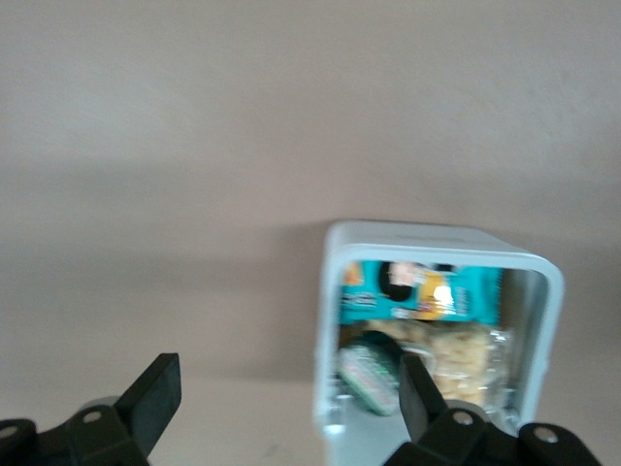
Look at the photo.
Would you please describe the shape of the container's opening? The opening is roughly rectangular with rounded corners.
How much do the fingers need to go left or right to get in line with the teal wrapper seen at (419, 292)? Right: 7.9cm
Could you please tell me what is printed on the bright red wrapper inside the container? The bright wrapper inside the container is actually teal rather than red, and it has a dark round shape and some orange and yellow on it.
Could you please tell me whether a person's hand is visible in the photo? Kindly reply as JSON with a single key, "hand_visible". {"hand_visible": false}
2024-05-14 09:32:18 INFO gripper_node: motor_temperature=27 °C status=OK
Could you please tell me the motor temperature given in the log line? It is 27 °C.
